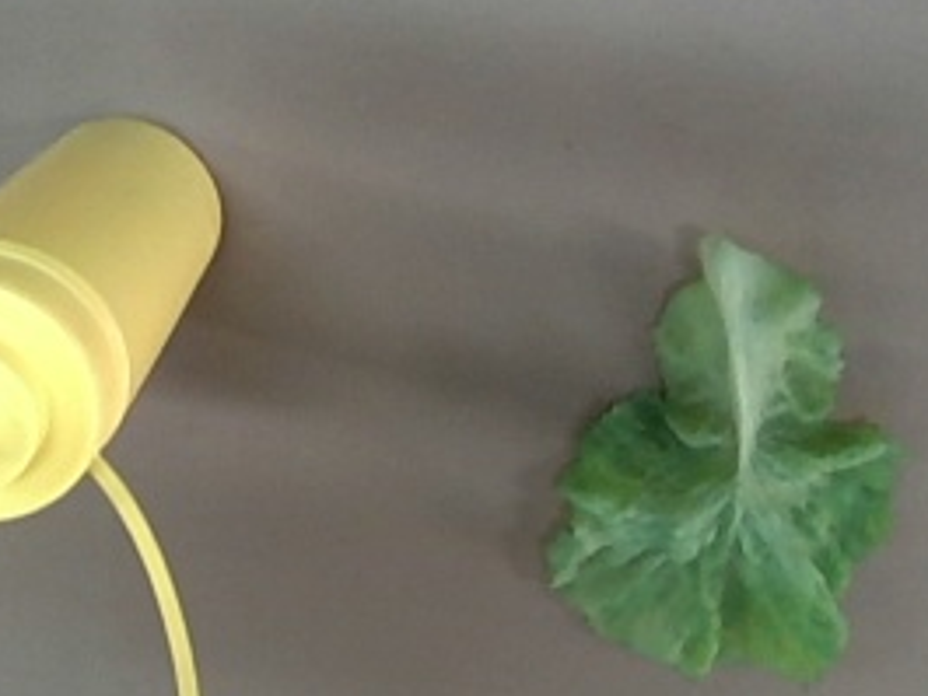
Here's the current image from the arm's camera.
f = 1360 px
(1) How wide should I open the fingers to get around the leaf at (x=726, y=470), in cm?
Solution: 10.8
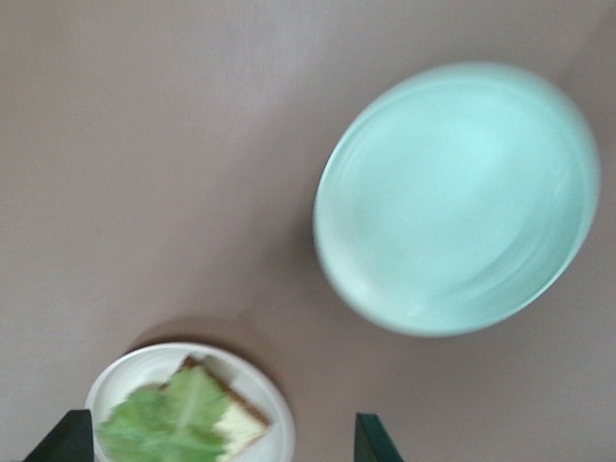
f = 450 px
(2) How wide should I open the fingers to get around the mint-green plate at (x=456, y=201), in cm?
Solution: 21.6
